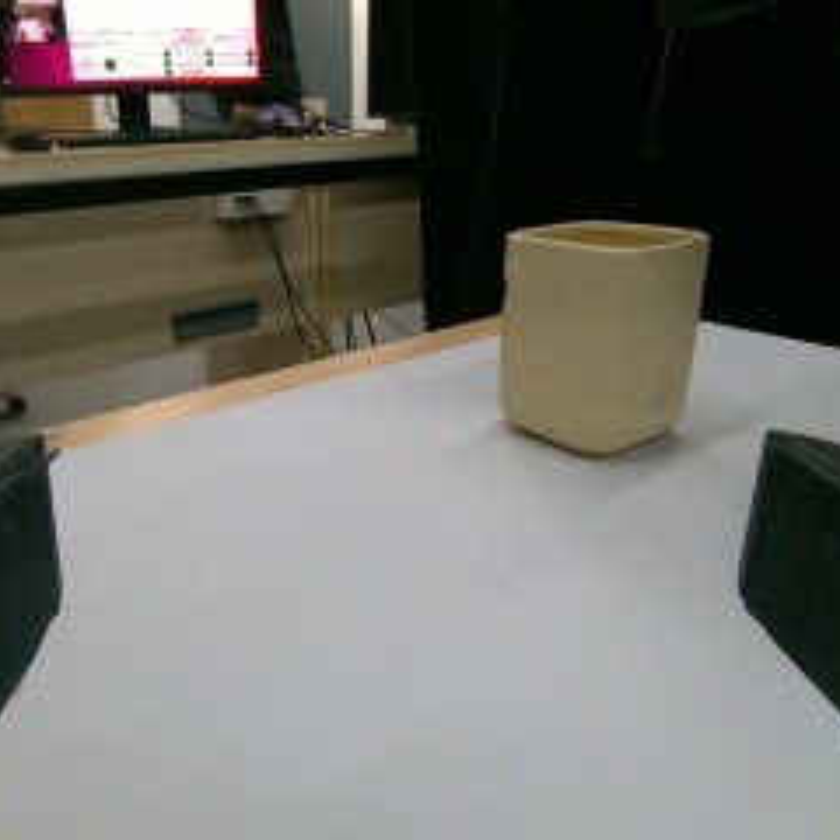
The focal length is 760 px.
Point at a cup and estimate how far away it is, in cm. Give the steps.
Location: (600, 313)
Edge pixels: (502, 328), (694, 346)
Size in the image = √((694 − 502)² + (346 − 328)²) = 193 px
Physical size ≈ 9.8 cm
Distance from the camera = focal length × physical size / size in the image = 760 × 9.8 / 193 = 38.6 cm
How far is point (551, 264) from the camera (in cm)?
37.9
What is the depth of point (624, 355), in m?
0.371
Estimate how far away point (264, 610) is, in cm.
28.7
